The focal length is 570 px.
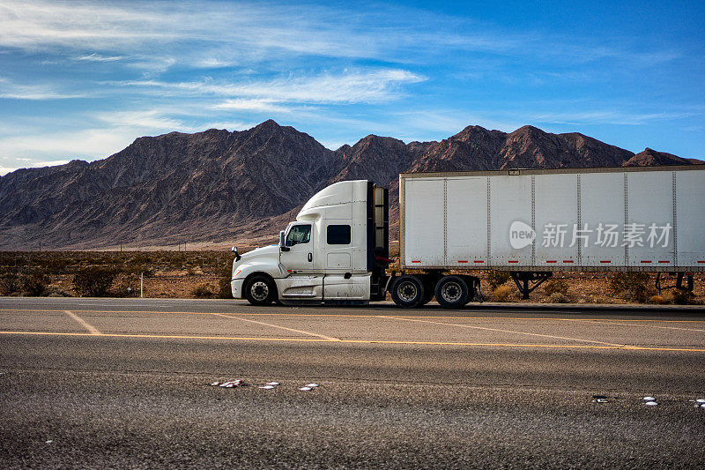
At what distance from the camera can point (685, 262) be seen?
51.8ft

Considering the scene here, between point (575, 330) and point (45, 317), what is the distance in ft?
38.3

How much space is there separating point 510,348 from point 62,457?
6.57 m

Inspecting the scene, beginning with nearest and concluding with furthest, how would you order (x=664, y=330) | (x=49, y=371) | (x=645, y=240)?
1. (x=49, y=371)
2. (x=664, y=330)
3. (x=645, y=240)

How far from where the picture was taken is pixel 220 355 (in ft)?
27.2

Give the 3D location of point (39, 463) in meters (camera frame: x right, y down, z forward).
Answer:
(-2.35, 1.71, 4.26)

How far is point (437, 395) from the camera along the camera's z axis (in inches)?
238

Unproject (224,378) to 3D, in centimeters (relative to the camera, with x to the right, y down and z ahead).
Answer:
(-153, 172, 680)

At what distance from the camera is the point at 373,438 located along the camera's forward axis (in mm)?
4734

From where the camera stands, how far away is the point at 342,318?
13.2m

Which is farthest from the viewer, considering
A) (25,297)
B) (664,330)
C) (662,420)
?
(25,297)

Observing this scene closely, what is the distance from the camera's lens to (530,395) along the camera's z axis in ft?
19.8

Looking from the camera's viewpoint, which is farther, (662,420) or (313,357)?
(313,357)

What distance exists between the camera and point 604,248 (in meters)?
16.1

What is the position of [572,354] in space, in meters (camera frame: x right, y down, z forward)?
(3.27, 1.77, 8.47)

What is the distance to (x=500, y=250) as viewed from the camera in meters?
16.6

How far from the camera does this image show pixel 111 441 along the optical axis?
469cm

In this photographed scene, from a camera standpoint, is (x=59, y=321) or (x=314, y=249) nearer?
(x=59, y=321)

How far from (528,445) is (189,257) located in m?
78.0

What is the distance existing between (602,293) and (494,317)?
43.9 feet

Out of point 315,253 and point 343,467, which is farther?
point 315,253

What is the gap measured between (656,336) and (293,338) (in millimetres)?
6657

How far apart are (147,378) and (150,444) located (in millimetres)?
2295
